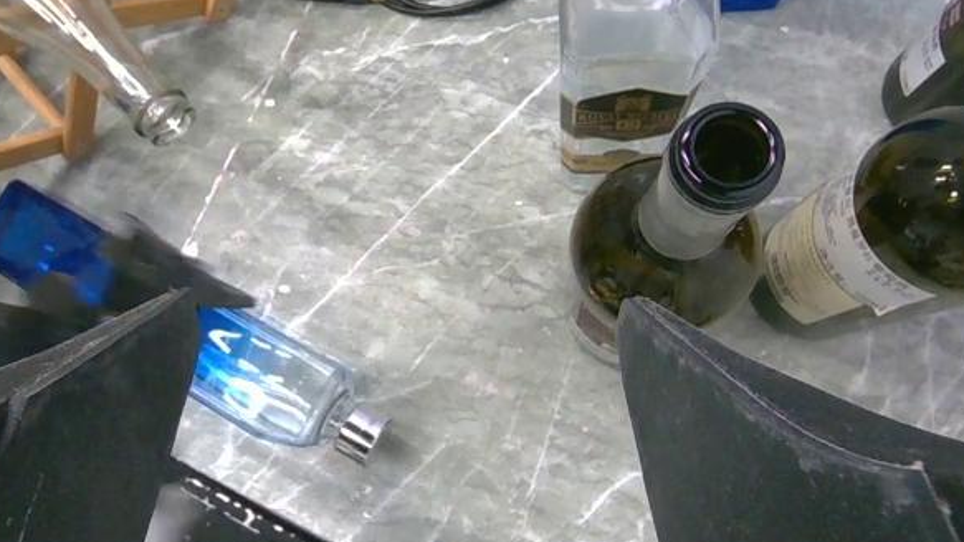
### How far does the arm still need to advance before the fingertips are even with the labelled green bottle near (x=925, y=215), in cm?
8.7 cm

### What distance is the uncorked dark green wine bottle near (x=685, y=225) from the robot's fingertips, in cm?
10.0 cm

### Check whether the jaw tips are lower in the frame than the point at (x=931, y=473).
No

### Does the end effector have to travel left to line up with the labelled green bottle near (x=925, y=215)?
No

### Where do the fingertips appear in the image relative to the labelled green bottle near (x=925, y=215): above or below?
Below

